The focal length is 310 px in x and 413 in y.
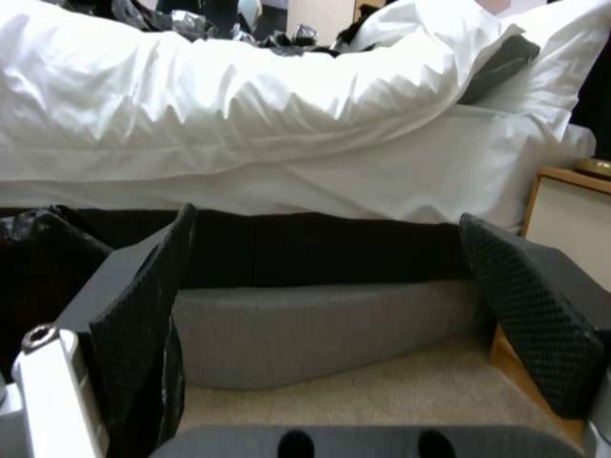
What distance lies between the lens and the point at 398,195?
66.1 cm

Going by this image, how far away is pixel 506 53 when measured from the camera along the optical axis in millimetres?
735

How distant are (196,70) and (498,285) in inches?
20.03

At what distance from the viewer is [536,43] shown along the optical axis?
2.588 ft

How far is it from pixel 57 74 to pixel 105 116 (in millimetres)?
77

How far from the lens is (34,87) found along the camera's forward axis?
1.462 feet

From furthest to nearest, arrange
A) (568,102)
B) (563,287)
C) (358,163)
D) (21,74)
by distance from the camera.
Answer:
(568,102) → (358,163) → (21,74) → (563,287)

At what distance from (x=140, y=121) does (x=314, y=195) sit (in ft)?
1.02

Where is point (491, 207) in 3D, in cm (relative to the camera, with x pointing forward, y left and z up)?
(71.9, -43.5, 3.8)

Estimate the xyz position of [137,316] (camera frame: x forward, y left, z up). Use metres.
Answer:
(0.085, 0.047, -0.018)

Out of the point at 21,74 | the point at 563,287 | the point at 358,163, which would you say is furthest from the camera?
the point at 358,163

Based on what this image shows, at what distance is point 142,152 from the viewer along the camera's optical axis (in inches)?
19.20

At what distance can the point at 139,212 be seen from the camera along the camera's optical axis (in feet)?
1.82

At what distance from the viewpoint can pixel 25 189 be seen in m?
0.49

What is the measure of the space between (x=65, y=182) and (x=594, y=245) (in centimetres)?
99.1

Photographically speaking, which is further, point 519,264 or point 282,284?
point 282,284

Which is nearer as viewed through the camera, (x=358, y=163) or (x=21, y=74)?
(x=21, y=74)

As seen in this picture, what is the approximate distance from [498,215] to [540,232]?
100 mm

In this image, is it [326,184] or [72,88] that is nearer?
[72,88]

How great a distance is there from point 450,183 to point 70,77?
719 millimetres

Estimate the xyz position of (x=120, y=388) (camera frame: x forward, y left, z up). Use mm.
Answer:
(79, 48, -31)

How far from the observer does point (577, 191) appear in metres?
0.65

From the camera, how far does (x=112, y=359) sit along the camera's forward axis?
7.6 centimetres
